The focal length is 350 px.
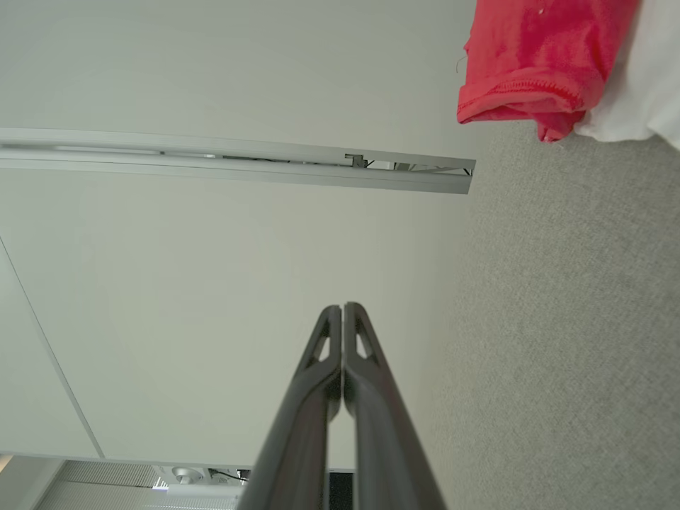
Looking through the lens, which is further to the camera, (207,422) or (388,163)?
(207,422)

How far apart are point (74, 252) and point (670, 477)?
990 millimetres

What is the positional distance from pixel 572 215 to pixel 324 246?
590mm

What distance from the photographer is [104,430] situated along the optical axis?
3.335ft

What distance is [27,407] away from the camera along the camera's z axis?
0.97 m

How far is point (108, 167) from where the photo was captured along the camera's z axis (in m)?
0.71

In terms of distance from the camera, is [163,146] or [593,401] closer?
[593,401]

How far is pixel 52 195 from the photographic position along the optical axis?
0.73m

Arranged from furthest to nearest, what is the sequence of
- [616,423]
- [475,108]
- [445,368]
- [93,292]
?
[93,292], [445,368], [475,108], [616,423]

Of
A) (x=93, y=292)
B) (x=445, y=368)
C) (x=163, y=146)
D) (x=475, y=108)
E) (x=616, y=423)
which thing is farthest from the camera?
(x=93, y=292)

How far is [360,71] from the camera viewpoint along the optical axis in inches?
24.91

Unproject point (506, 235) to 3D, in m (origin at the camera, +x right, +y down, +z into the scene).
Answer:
(0.136, -0.016, 0.288)

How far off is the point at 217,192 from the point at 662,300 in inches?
28.23

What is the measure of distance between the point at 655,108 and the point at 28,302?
1.15 metres

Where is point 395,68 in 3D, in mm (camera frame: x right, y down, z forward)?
(96, -324, 630)

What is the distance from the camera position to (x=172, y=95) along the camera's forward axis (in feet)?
2.15

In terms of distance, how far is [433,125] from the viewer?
0.67 metres

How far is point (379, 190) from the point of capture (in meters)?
0.72

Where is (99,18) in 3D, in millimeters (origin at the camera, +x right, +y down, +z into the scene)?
(-410, -403, 605)

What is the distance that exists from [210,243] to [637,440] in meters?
0.76

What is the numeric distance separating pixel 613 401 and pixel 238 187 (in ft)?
2.26

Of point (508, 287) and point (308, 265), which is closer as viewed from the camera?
point (508, 287)

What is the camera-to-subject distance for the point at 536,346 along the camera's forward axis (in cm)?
22.8
